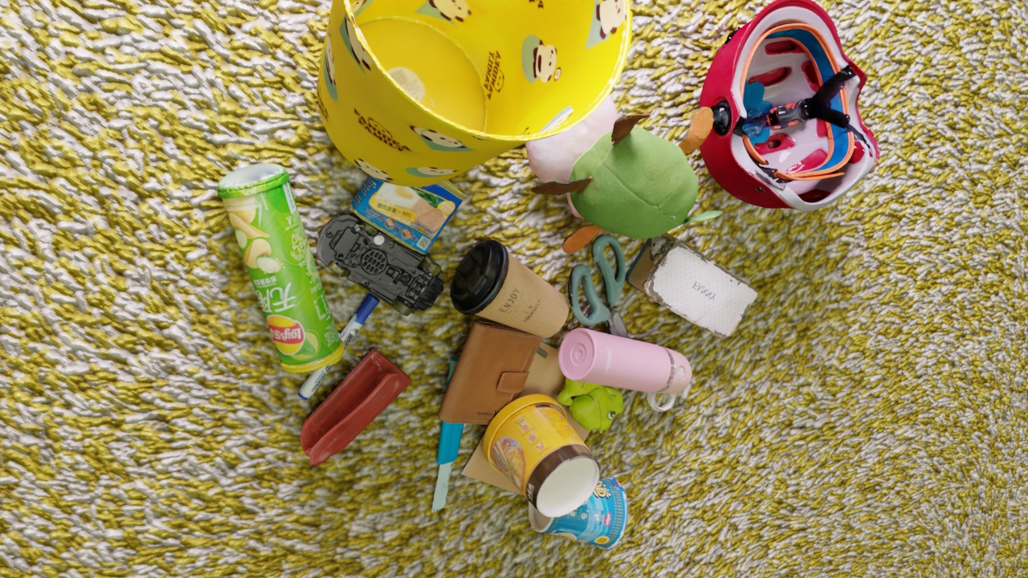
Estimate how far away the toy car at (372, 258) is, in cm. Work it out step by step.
Edge pixels: (320, 230), (438, 296)
Real span across the line of sight ~ 15.1 cm
Span in pixels = sqrt((438 - 320)**2 + (296 - 230)**2) = 135 px
Focal length ~ 740 px
Depth = focal length * real span / span in pixels = 740 * 15.1 / 135 = 82.8 cm
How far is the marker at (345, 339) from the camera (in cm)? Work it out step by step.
Edge pixels: (374, 296), (301, 398)
Real span across the line of sight ~ 14.5 cm
Span in pixels = sqrt((374 - 301)**2 + (398 - 296)**2) = 125 px
Depth = focal length * real span / span in pixels = 740 * 14.5 / 125 = 85.8 cm
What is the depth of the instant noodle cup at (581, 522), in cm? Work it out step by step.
Edge pixels: (528, 512), (628, 512)
Real span across the line of sight ~ 13.6 cm
Span in pixels = 628 - 528 = 100 px
Depth = focal length * real span / span in pixels = 740 * 13.6 / 100 = 100.6 cm
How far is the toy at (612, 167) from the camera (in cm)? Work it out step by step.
Edge pixels: (527, 143), (703, 141)
Real span across the line of sight ~ 19.9 cm
Span in pixels = sqrt((703 - 527)**2 + (143 - 141)**2) = 176 px
Depth = focal length * real span / span in pixels = 740 * 19.9 / 176 = 83.7 cm
